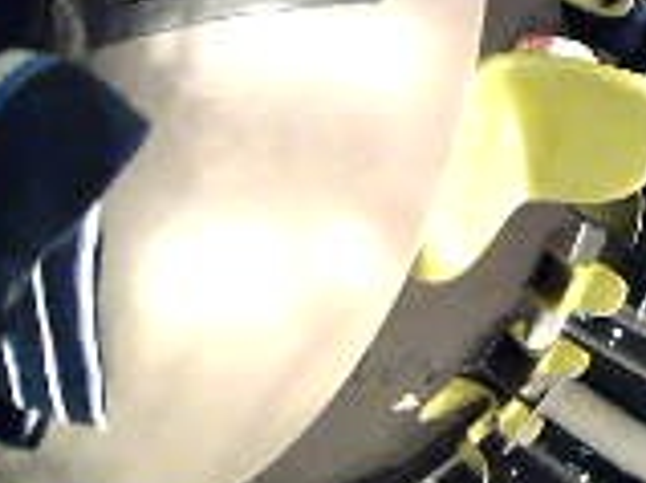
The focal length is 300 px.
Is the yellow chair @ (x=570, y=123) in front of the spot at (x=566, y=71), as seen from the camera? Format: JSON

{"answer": false}

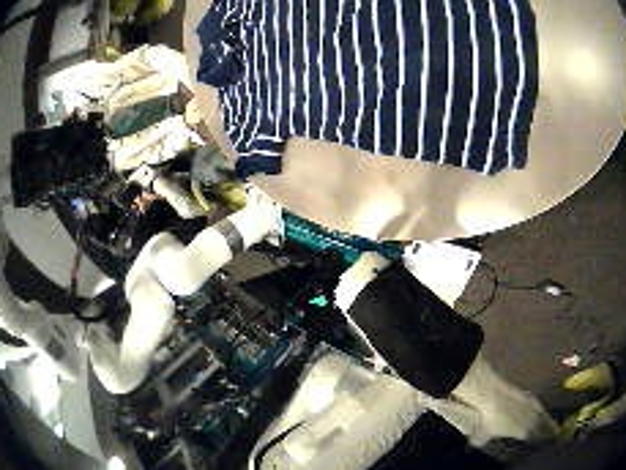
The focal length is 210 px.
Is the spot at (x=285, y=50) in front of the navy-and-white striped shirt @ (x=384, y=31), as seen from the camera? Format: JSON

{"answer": false}

